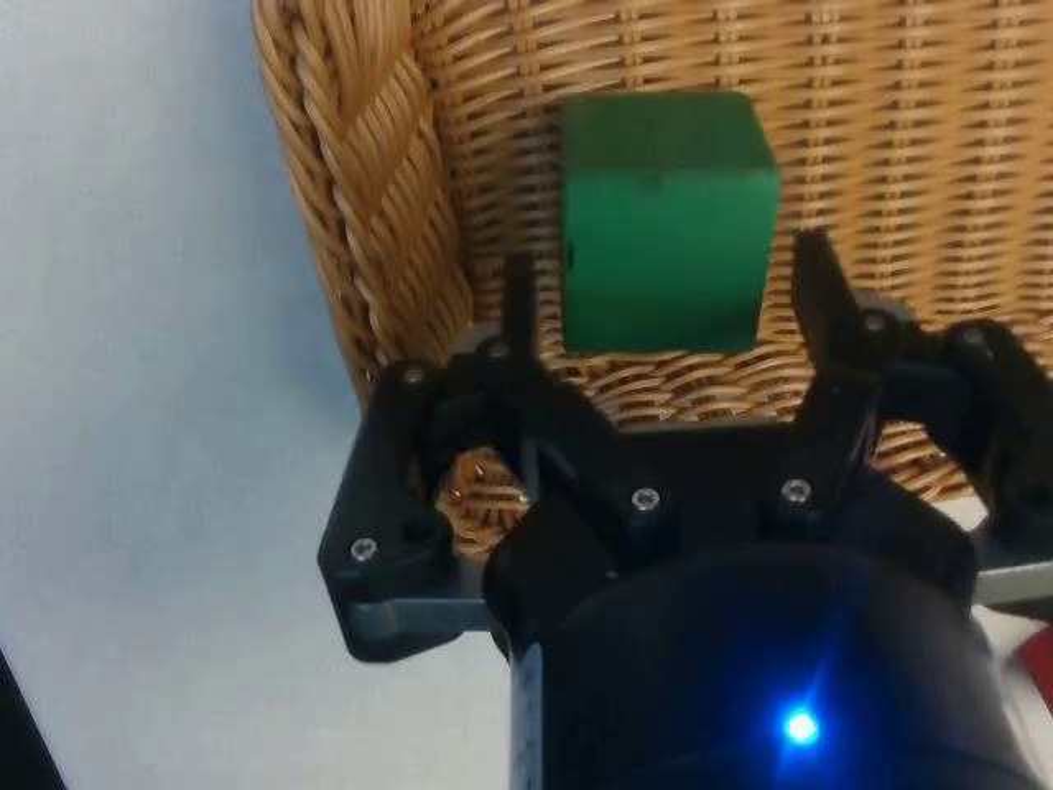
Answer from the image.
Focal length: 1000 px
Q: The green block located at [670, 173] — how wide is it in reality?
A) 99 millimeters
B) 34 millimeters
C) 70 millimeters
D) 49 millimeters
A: D
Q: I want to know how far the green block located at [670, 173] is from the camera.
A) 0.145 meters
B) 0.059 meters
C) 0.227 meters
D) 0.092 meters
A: C
